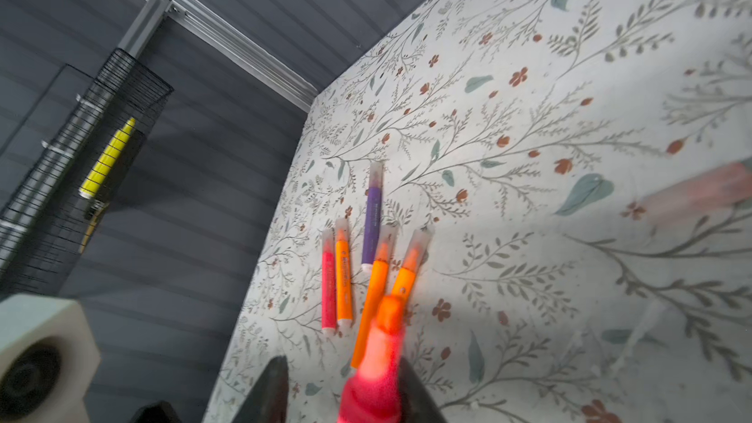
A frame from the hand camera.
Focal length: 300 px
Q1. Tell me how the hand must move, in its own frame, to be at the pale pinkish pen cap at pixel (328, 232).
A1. Move 2.0cm to the left, 13.0cm down and 29.0cm forward.

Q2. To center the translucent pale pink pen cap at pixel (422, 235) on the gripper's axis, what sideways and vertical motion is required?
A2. You'd move 7.2cm to the right and 6.1cm down.

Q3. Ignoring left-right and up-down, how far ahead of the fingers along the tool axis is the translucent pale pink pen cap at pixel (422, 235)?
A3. 17.2cm forward.

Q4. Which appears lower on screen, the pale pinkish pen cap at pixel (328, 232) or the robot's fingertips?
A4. In the frame, the robot's fingertips appear lower than the pale pinkish pen cap at pixel (328, 232).

